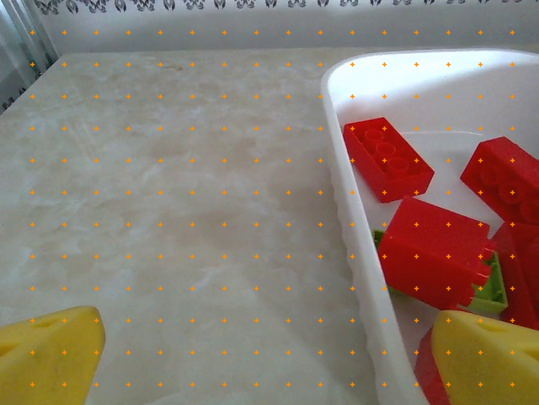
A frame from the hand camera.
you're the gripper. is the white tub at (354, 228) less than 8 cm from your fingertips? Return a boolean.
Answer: true
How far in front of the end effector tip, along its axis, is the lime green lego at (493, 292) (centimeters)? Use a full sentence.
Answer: The remaining forward travel before the fingers are even with the lime green lego at (493, 292) is 5.9 cm.
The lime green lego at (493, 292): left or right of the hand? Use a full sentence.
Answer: Relative to the end effector, the lime green lego at (493, 292) falls on the right.
